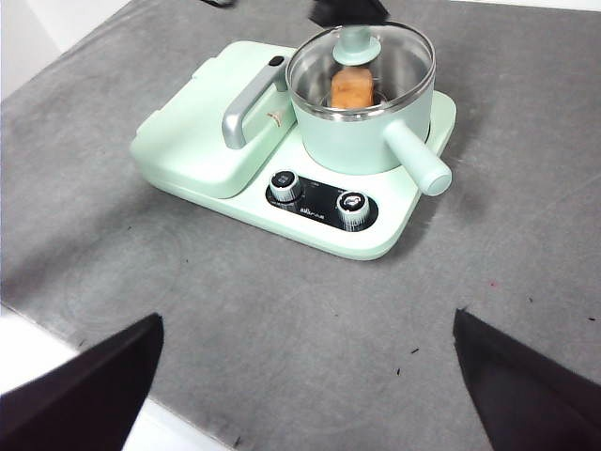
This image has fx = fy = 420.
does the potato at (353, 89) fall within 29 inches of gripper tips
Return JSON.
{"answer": true}

